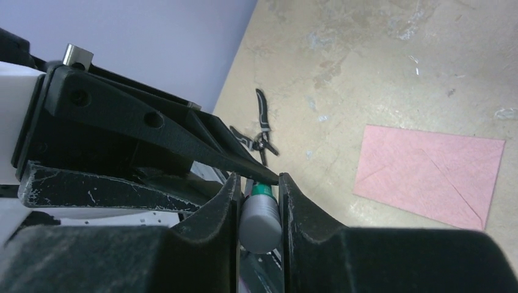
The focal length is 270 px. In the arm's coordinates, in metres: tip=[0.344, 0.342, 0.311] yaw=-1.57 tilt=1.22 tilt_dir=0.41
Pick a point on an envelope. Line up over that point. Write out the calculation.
Envelope: pixel (427, 173)
Going straight down, the gripper lands at: (428, 203)
Offset right in the image ≈ 0.004 m
Offset up in the image ≈ 0.039 m
Image right, in the arm's axes = (cos(yaw), sin(yaw)) = (cos(-1.57), sin(-1.57)) = (0.001, -1.000)
Image up, in the arm's axes = (-sin(yaw), cos(yaw)) = (1.000, 0.001)
Move = offset right × image right + offset up × image up = 0.004 × (0.001, -1.000) + 0.039 × (1.000, 0.001) = (0.039, -0.004) m
New position = tip + move = (0.344, 0.342) + (0.039, -0.004) = (0.383, 0.338) m
Length of the move = √(0.039² + (-0.004)²) = 0.039 m
Lined up already (within 0.02 m)? 0.039 ≥ 0.02, so no
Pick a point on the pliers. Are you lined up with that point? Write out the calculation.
Pliers: pixel (258, 143)
Going straight down, the gripper lands at: (428, 203)
Offset right in the image ≈ -0.312 m
Offset up in the image ≈ 0.136 m
Image right, in the arm's axes = (cos(yaw), sin(yaw)) = (cos(-1.57), sin(-1.57)) = (0.001, -1.000)
Image up, in the arm's axes = (-sin(yaw), cos(yaw)) = (1.000, 0.001)
Move = offset right × image right + offset up × image up = -0.312 × (0.001, -1.000) + 0.136 × (1.000, 0.001) = (0.136, 0.312) m
New position = tip + move = (0.344, 0.342) + (0.136, 0.312) = (0.480, 0.654) m
Length of the move = √(0.136² + 0.312²) = 0.340 m
Lined up (within 0.02 m)? 0.340 ≥ 0.02, so no
